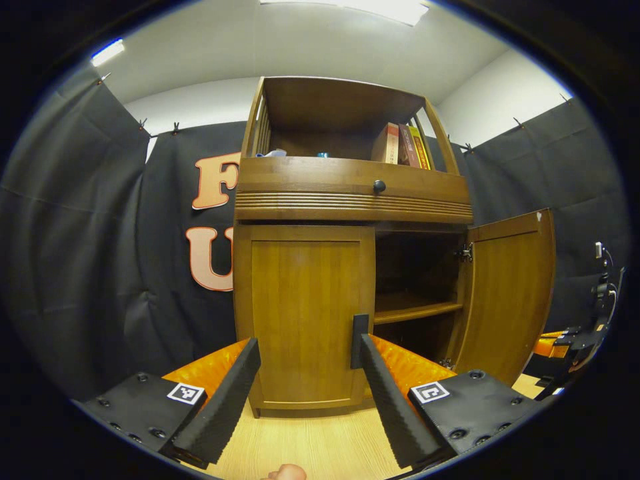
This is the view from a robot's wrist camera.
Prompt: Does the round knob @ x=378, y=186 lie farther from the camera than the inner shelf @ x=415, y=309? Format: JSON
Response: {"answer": false}

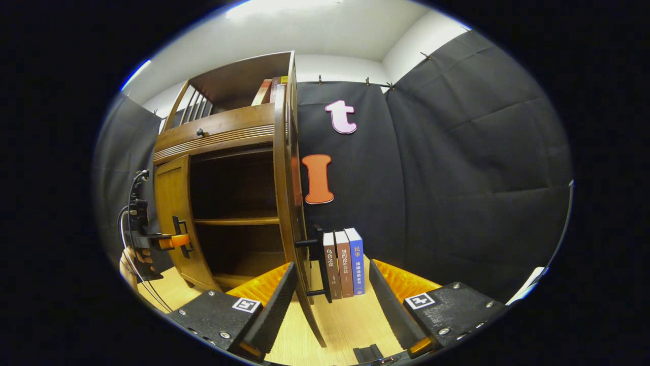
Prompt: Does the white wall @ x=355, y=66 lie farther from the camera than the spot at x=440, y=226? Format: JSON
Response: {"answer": true}

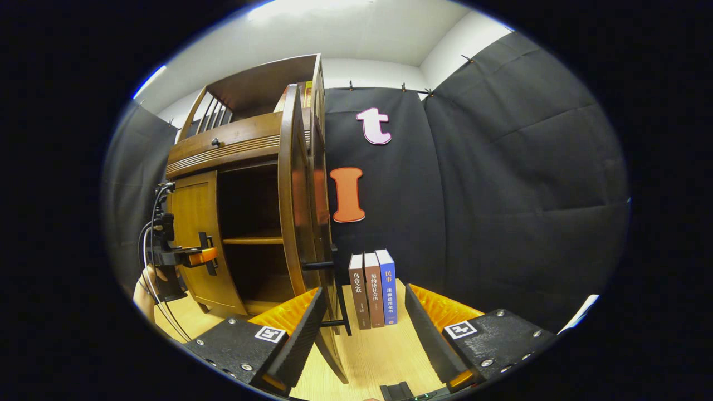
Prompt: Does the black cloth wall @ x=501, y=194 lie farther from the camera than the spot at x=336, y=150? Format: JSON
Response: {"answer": false}

